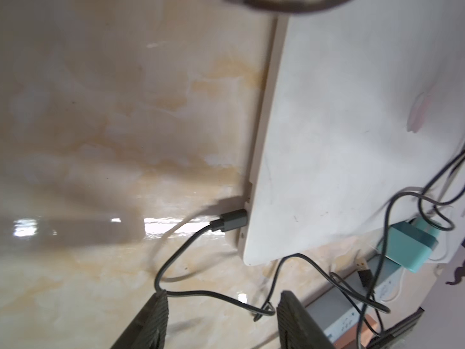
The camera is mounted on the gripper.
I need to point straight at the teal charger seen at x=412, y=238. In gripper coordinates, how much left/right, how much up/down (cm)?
right: 23cm, down: 8cm
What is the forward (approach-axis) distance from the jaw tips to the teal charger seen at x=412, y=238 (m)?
0.13m
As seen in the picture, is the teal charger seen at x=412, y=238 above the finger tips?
yes
